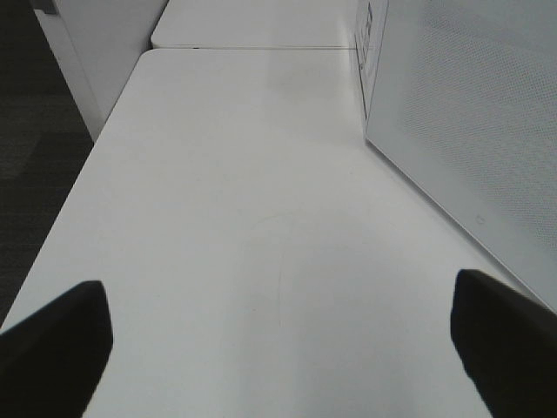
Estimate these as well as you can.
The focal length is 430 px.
Calculate the distance from the surface at x=29, y=129 to the surface at x=144, y=143. Measure in centimeters. Round it. Just the number. 137
I'm trying to figure out if the surface at x=234, y=80 or the surface at x=29, y=129 is closer to the camera. Which? surface at x=234, y=80
Hey, which is nearer the camera, the surface at x=144, y=143 or the surface at x=220, y=302? surface at x=220, y=302
How long would a straight line from the surface at x=132, y=225 to the surface at x=498, y=270 be (centimeters)? Round it. Just the number. 37
